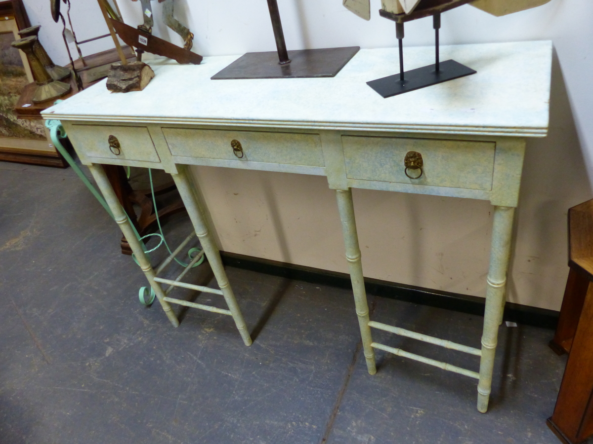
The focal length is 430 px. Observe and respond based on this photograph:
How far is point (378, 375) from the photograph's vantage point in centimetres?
158

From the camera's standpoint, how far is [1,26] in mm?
3264

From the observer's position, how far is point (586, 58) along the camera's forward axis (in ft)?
3.54

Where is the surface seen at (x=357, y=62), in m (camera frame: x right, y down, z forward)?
(0.18, -0.46, 1.25)

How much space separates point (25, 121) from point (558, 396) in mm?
4040

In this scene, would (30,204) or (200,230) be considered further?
(30,204)

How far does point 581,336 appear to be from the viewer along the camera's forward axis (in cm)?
112

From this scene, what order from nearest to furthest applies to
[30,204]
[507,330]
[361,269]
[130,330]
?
[361,269] → [507,330] → [130,330] → [30,204]

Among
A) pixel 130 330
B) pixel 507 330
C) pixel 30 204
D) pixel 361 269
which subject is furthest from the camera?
pixel 30 204

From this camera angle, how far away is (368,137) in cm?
99

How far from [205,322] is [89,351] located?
0.53 meters

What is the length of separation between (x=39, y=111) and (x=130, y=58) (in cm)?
51

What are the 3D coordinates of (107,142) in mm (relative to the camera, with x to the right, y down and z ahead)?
(-612, -257, 1392)

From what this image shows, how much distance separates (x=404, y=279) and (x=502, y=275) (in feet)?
2.32

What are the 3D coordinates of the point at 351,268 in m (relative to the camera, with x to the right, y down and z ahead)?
(0.17, 0.14, 1.32)

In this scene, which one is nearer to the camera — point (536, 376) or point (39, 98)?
point (536, 376)

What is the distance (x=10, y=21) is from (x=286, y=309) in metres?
3.11

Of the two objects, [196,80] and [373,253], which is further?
[373,253]

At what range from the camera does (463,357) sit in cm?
158

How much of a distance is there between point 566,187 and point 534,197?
9 cm

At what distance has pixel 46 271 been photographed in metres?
2.47

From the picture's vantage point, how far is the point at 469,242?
1527 mm

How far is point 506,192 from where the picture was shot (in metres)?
0.92
